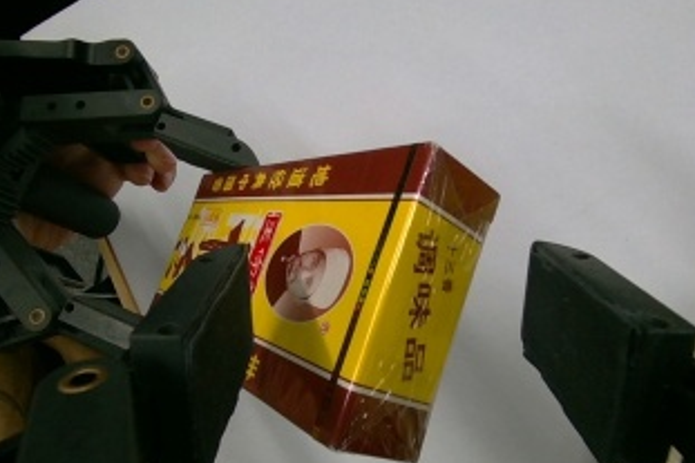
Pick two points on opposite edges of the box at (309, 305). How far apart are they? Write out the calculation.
Real size ≈ 6.5 cm
Opposite edges: (277, 409), (358, 154)
Apparent size = √((358 − 277)² + (409 − 154)²) = 268 px
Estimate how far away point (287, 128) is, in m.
0.350
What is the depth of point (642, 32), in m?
0.325
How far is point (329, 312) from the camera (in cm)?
11.2
